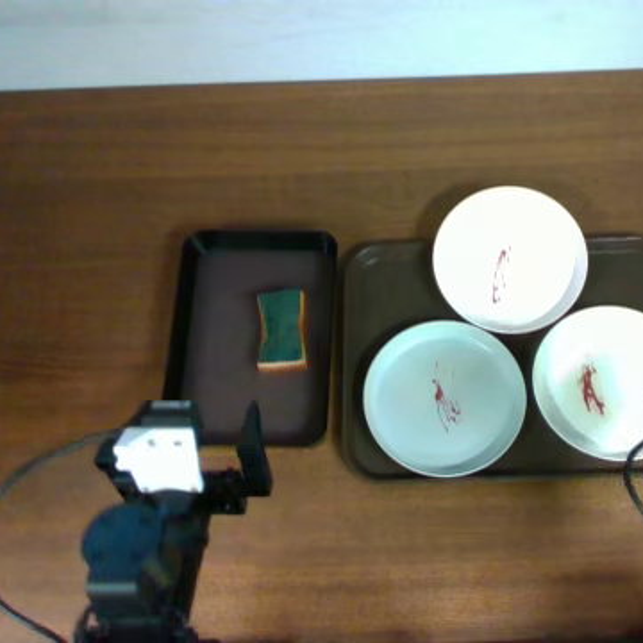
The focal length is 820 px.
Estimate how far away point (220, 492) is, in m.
0.700
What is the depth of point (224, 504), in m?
0.717
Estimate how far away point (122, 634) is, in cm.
61.7
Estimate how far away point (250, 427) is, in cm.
72.7
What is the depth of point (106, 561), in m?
0.568
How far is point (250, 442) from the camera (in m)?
0.707
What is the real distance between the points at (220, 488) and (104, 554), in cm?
13.5
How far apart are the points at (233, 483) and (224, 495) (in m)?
0.021
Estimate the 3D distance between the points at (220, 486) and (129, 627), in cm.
13.2
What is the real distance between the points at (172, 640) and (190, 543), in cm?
7.4
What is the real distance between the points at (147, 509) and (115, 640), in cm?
11.7
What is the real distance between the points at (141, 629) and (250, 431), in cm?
18.4
